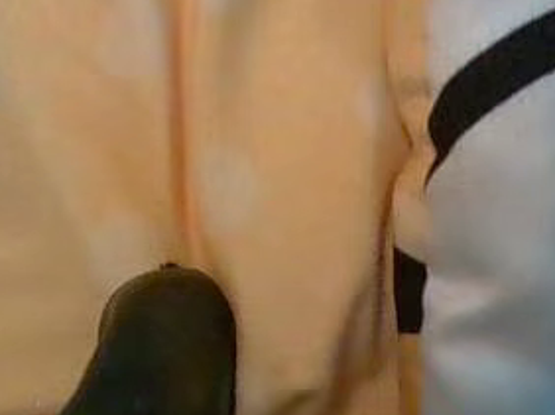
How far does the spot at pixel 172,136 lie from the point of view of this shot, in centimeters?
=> Looks like 10.3 centimeters.
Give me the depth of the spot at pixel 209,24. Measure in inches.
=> It's about 3.9 inches away.
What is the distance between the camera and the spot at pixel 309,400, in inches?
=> 3.9 inches from the camera.
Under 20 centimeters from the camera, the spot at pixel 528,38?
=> yep
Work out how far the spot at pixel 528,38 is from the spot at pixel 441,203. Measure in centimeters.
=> My estimate is 2.0 centimeters.
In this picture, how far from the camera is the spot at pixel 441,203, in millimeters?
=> Around 86 millimeters.
